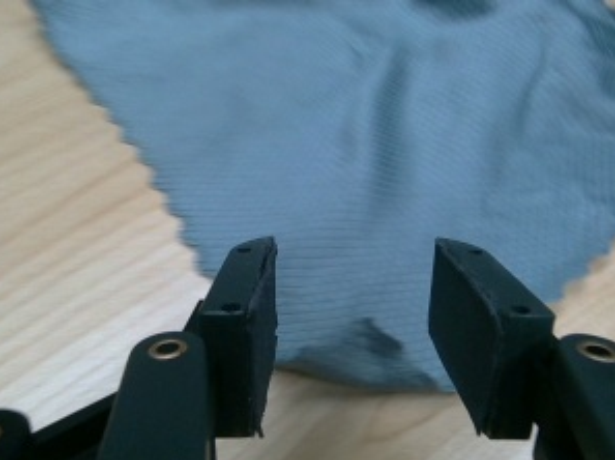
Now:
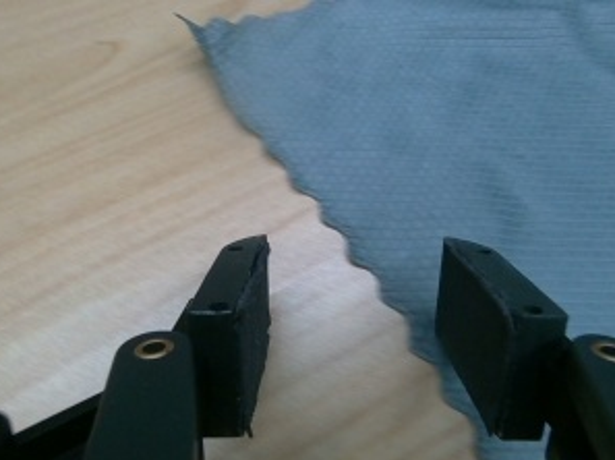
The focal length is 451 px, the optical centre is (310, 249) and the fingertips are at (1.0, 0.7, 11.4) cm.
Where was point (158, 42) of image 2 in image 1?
[4, 60]
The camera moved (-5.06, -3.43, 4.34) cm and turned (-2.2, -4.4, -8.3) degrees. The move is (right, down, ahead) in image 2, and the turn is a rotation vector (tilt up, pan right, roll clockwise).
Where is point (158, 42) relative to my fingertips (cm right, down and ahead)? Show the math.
Same point in image 1: (4, 60)
Lens distortion: small
Corrected for the turn = (4, 60) rotated by (2.2, 4.4, 8.3) degrees = (77, 10)
Parallax in x = 77 − 158 = -81 px
Pixels from centre = 77 − 310 = -233 px
Depth = (focal length × move right − pixels from centre × move ahead) / parallax = (451 × (-5.06) − (-233) × 4.34) / (-81) = (-2282.06 − (-1011.22)) / (-81) = -1270.84 / (-81) = 15.7 cm
Right of the camera = (x − centre x) × depth / focal length = (158 − 310) × 15.7 / 451 = -5.3 cm
Down from the camera = (y − centre y) × depth / focal length = (42 − 249) × 15.7 / 451 = -7.2 cm
Offset = (right, down, depth) − fingertips = (-5.3, -7.2, 15.7) − (1.0, 0.7, 11.4) = (-6.3, -7.9, 4.3) cm
Between the fingers? no
